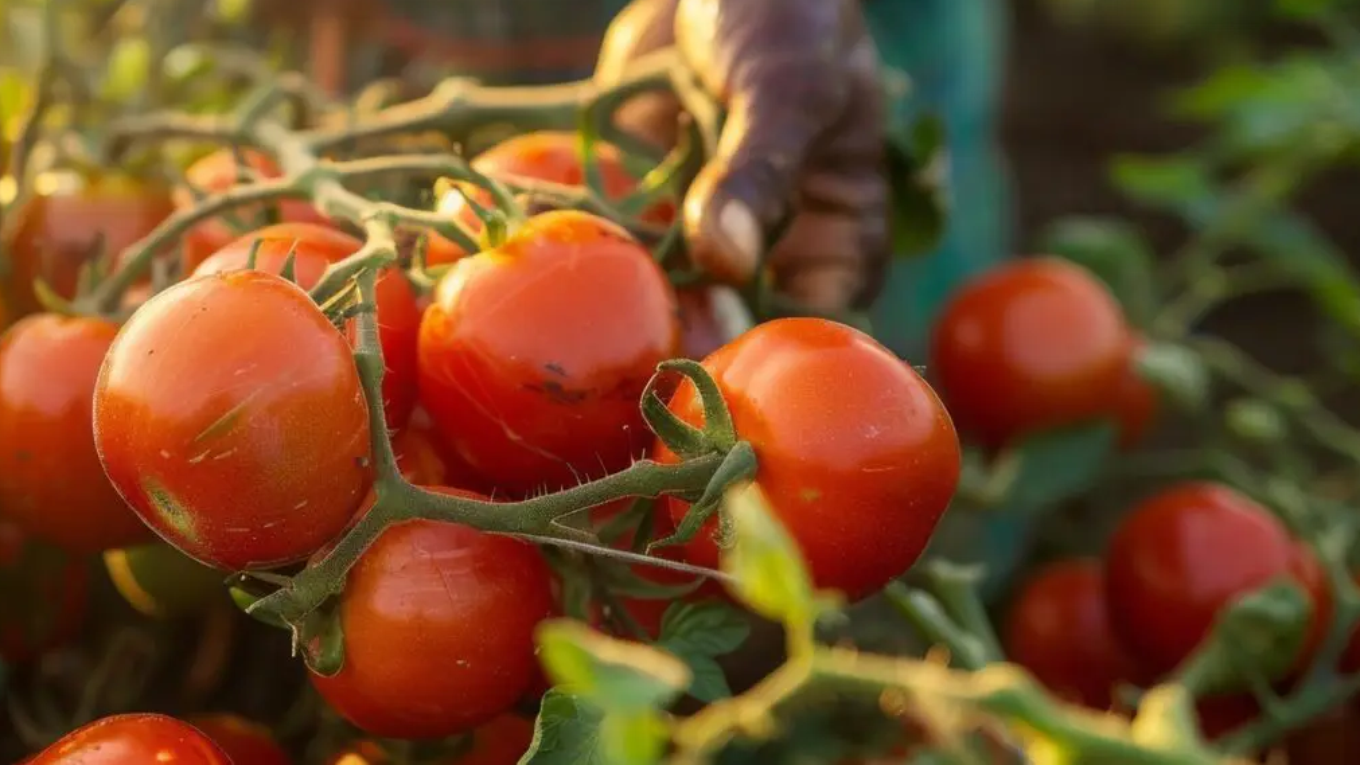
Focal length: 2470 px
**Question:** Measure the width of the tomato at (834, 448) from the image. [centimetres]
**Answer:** 7.0 cm

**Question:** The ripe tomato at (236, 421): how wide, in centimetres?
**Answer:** 7.2 cm

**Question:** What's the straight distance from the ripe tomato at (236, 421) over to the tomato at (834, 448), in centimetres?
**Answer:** 14.1 cm

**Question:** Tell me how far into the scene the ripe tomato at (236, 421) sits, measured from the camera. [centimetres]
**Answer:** 57.5 cm

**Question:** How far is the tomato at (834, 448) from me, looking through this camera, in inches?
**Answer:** 22.8 in

